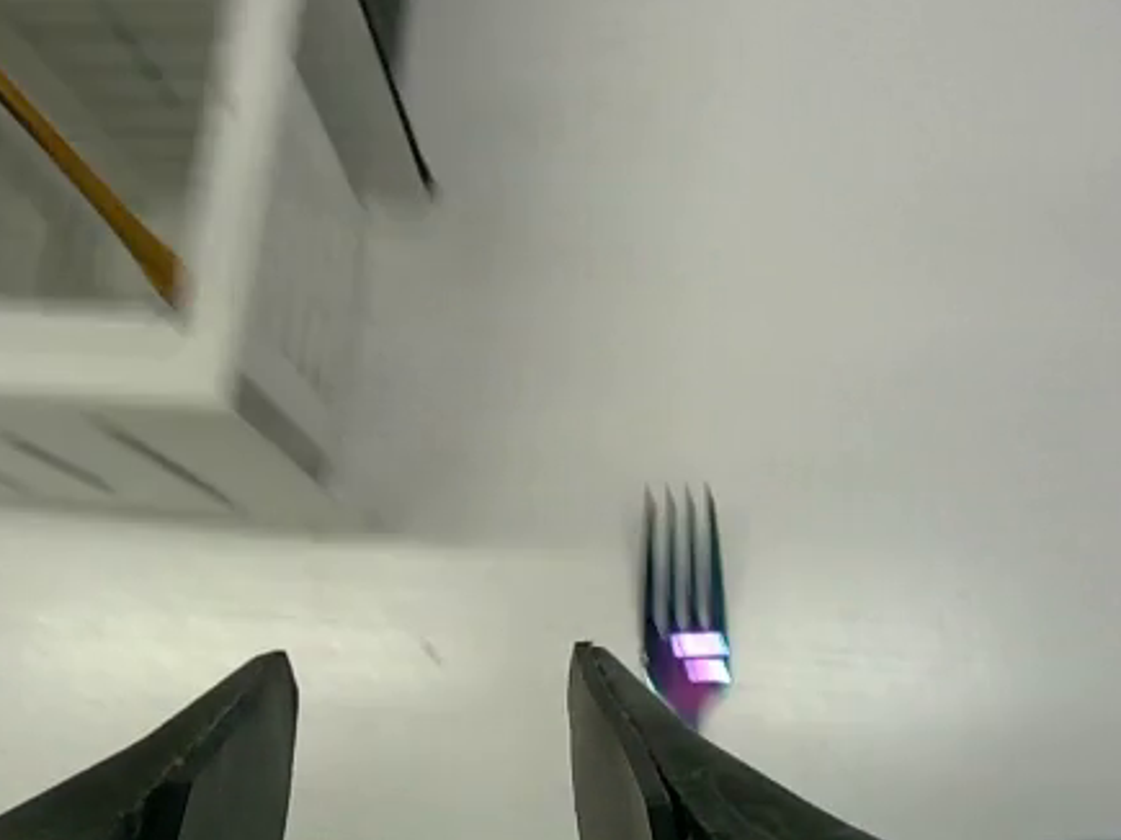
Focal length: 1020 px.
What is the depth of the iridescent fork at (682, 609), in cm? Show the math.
True size ≈ 2.3 cm
Opposite edges: (641, 613), (725, 605)
Size in pixels = √((725 - 641)² + (613 - 605)²) = 84 px
Distance from the camera = focal length × true size / size in pixels = 1020 × 2.3 / 84 = 27.9 cm
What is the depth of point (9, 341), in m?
0.18
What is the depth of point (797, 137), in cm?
30.8
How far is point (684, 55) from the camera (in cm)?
31.8
